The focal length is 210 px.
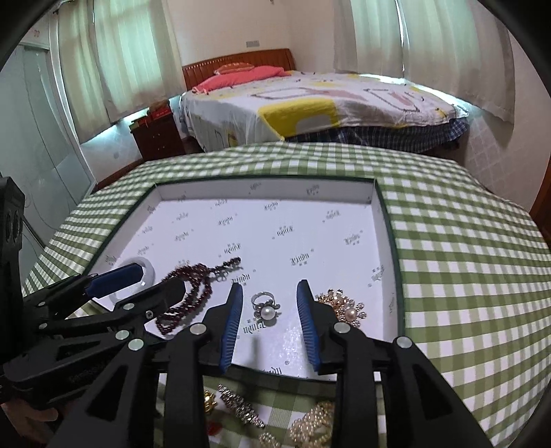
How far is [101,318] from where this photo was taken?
0.077 meters

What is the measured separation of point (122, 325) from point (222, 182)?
0.748ft

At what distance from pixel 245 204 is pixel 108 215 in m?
0.309

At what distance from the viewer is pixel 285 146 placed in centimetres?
42.7

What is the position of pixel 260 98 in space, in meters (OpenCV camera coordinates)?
(-0.024, -0.421, 0.544)

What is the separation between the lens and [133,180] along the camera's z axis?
43.1 cm

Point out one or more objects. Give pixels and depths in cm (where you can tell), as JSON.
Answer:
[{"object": "rhinestone clip", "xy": [238, 407], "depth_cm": 11.1}, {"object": "silver pearl ring", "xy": [266, 310]}, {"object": "pearl strand", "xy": [310, 424]}, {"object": "gold pearl brooch", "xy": [344, 308], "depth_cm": 14.1}, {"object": "bed", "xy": [327, 103], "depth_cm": 45.5}]

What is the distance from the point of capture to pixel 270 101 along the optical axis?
489 millimetres

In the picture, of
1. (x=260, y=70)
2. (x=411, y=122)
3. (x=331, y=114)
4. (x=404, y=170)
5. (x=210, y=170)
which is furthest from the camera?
(x=260, y=70)

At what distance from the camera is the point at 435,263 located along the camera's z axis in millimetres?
166

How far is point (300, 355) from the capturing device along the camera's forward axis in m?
0.137

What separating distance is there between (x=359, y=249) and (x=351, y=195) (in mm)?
78

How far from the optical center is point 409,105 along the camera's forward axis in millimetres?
636

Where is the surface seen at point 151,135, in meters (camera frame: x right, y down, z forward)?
(-1.149, -0.992, 1.671)

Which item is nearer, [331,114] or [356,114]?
[331,114]

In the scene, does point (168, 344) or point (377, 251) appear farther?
point (377, 251)

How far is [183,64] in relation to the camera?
5.180ft

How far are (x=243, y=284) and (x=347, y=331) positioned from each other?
12.8cm
